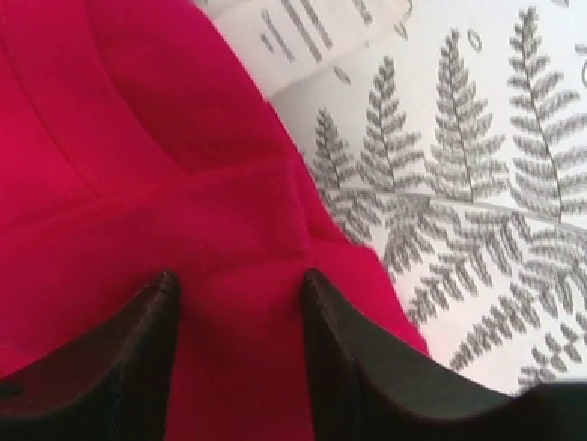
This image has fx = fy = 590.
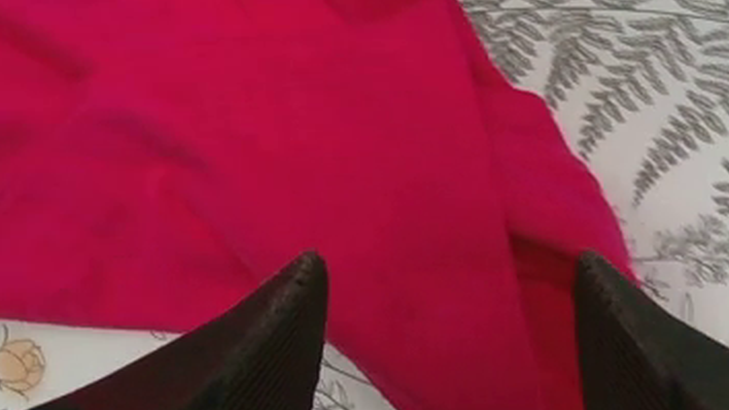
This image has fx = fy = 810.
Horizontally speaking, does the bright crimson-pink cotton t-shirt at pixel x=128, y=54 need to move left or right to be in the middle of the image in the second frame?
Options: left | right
right
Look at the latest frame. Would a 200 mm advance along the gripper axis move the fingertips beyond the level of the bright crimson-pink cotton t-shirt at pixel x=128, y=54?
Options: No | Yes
Yes
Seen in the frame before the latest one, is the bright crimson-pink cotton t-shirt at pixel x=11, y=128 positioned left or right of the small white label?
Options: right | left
left
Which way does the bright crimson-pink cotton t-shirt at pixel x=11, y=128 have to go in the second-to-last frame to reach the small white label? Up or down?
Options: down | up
up
